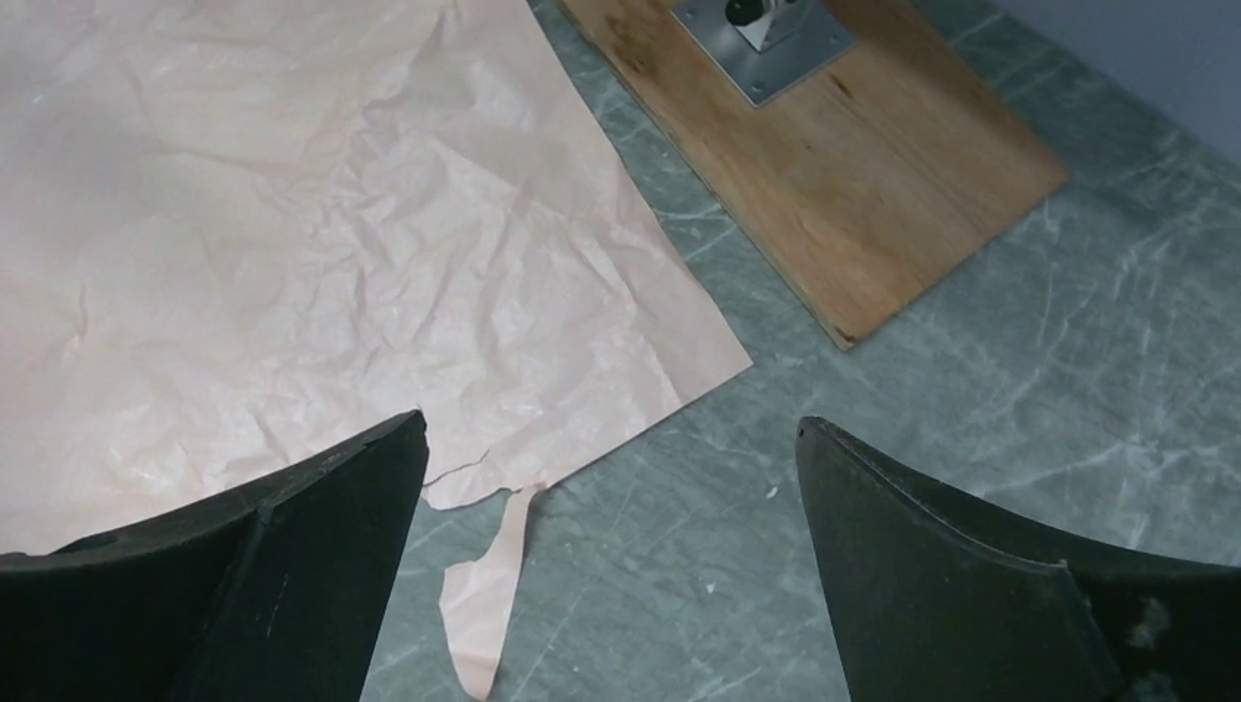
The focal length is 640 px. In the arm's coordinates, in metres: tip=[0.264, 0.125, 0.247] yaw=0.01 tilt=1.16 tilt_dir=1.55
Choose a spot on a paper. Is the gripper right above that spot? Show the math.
Paper: at (334, 237)
Spot straight below the gripper: (597, 493)
Offset right in the picture ~ -0.171 m
Offset up in the picture ~ 0.158 m
Picture right, in the arm's axes = (cos(yaw), sin(yaw)) = (cos(0.01), sin(0.01)) = (1.000, 0.010)
Picture up, in the arm's axes = (-sin(yaw), cos(yaw)) = (-0.010, 1.000)
Move = offset right * picture right + offset up * picture up = -0.171 * (1.000, 0.010) + 0.158 * (-0.010, 1.000) = (-0.173, 0.156) m
New position = tip + move = (0.264, 0.125) + (-0.173, 0.156) = (0.091, 0.281) m
Distance to move = sqrt((-0.173)**2 + 0.156**2) = 0.233 m
Lined up (within 0.02 m)? 0.233 >= 0.02, so no
